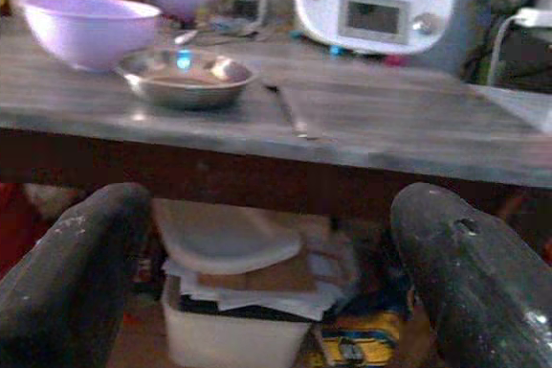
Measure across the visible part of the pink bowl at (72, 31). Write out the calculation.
Actual size ≈ 12.6 cm
Edges: (29, 28), (153, 39)
Size in the image = √((153 - 29)² + (39 - 28)²) = 124 px
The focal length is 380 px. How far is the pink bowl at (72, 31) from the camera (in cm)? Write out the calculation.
Depth = focal length · actual size / size in the image = 380 · 12.6 / 124 = 38.6 cm
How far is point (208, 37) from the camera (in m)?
0.656
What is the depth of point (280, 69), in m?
0.542
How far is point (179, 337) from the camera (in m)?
0.816
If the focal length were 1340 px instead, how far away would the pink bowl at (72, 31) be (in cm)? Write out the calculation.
Depth = focal length · actual size / size in the image = 1340 · 12.6 / 124 = 136.2 cm
